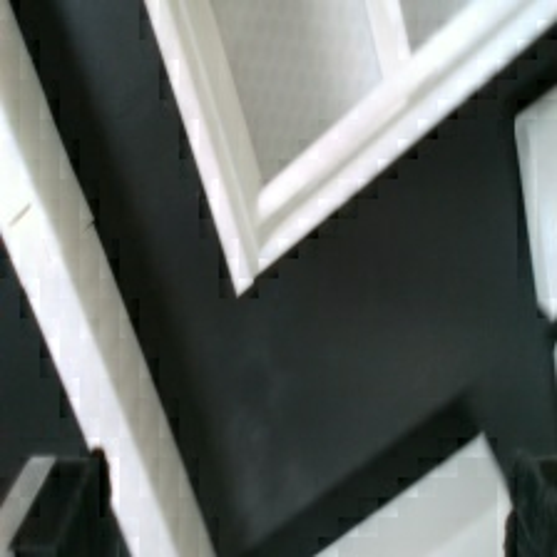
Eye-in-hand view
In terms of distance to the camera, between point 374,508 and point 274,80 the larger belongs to point 374,508.
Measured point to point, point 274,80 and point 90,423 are 12 centimeters apart.
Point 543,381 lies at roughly 21 centimeters from the camera.
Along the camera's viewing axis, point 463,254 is 20 centimeters out.
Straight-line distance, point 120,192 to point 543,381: 22 centimeters.
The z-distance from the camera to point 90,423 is 18 centimeters.
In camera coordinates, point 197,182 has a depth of 19 centimeters.
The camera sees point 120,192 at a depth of 19 centimeters.
